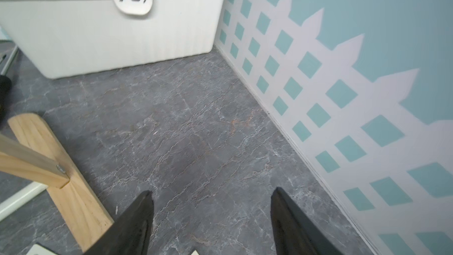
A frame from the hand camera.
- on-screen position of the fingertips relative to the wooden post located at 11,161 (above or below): below
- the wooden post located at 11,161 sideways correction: left: 16 centimeters
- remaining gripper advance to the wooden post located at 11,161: 4 centimeters
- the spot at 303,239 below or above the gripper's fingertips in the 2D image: below
